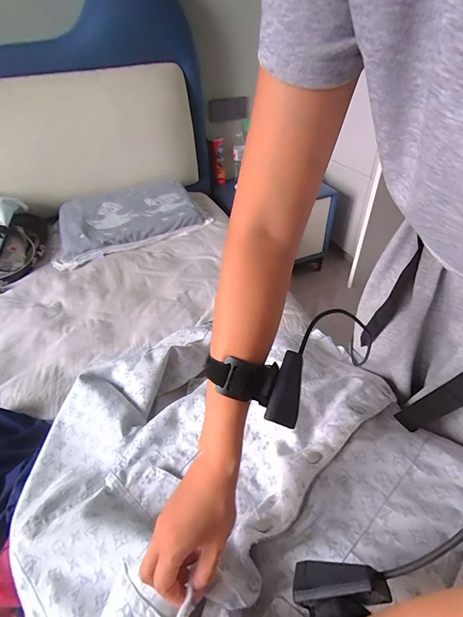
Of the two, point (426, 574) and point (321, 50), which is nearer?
point (321, 50)

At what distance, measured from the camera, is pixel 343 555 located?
1.043 feet

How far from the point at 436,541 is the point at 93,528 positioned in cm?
37.4

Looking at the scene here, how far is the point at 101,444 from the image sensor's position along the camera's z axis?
486 mm

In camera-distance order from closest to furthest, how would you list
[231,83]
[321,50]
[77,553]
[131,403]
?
[321,50]
[77,553]
[131,403]
[231,83]

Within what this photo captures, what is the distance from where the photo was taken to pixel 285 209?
0.828ft

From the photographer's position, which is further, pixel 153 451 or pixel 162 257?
pixel 162 257

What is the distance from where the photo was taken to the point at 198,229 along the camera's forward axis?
46.63 inches

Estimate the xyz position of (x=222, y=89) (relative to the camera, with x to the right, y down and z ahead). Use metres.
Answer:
(-0.040, -0.935, 1.318)

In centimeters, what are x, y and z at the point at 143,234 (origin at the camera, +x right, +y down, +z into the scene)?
(-32.2, -26.9, 112.5)

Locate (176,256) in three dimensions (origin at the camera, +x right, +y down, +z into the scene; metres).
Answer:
(-0.198, -0.187, 1.101)

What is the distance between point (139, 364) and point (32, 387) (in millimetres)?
342

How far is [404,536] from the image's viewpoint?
0.325 m

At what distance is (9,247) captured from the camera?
3.367 ft

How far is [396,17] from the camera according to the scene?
0.161m

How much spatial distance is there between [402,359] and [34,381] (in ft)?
2.543

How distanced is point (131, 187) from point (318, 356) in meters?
1.150

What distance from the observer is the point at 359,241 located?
41.39 inches

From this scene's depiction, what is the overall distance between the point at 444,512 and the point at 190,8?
1.540 metres

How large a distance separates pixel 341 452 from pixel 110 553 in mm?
294

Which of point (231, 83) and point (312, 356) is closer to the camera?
point (312, 356)

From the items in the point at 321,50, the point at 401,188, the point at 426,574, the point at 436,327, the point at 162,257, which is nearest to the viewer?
the point at 321,50

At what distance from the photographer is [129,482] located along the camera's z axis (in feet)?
1.450
